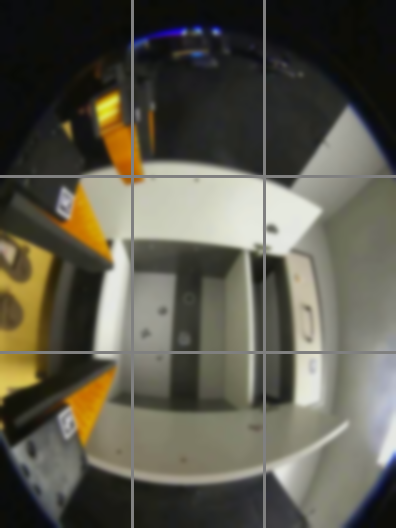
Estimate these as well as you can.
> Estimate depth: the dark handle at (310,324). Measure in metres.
The depth is 0.507 m.
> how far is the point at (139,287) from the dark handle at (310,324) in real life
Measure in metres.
They're about 0.753 m apart.
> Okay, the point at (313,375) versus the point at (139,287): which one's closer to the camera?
The point at (313,375).
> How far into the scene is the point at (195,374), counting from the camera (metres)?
Estimated at 0.621 m.
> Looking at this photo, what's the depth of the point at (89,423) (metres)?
The depth is 0.061 m.
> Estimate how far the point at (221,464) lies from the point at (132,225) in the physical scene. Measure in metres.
Approximately 0.551 m.
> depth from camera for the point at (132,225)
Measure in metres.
0.480 m.
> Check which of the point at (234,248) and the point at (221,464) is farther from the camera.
The point at (234,248) is the farther one.
